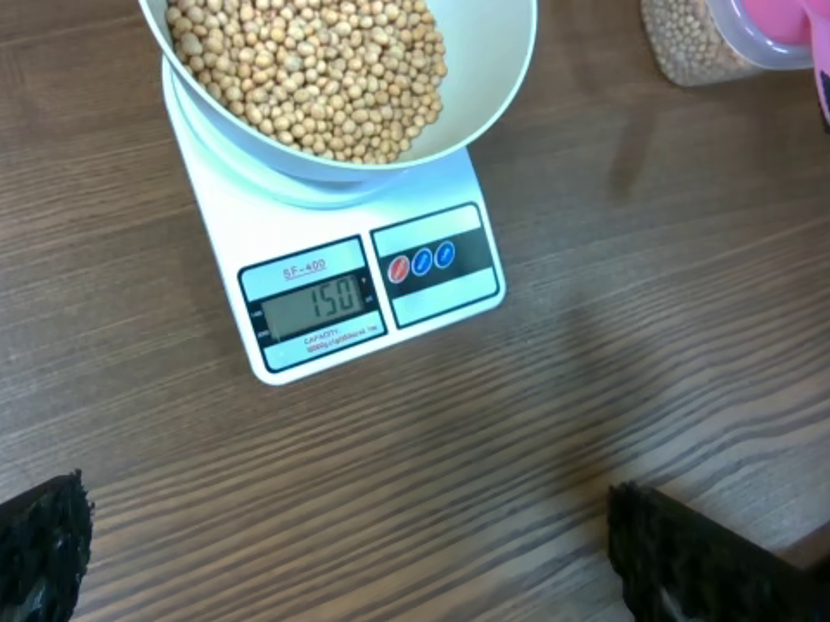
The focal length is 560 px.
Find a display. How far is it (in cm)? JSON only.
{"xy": [324, 303], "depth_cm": 29.2}
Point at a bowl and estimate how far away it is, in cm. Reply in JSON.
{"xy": [490, 28], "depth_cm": 26.7}
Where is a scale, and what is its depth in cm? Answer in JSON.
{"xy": [358, 261], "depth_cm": 29.8}
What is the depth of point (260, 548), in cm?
28.7
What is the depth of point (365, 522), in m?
0.30
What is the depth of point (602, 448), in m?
0.35
